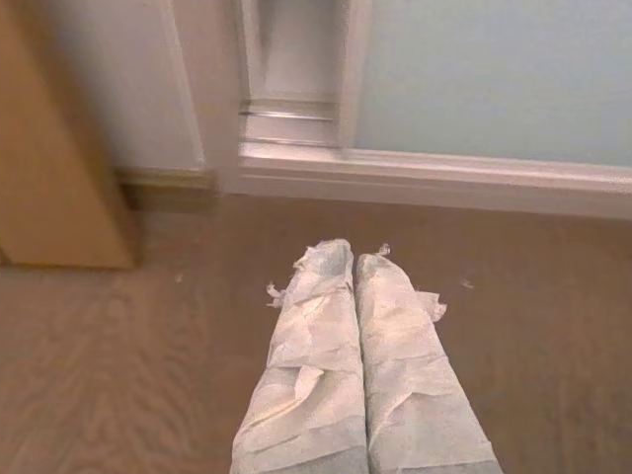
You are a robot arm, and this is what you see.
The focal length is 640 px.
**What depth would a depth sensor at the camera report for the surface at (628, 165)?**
81.7 cm.

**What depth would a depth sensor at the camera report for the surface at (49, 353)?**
74.7 cm.

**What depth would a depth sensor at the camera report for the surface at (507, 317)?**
79.3 cm.

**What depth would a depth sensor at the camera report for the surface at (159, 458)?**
69.1 cm.

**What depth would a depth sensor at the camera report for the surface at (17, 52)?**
47.7 cm.

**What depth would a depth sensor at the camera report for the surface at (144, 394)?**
72.6 cm.

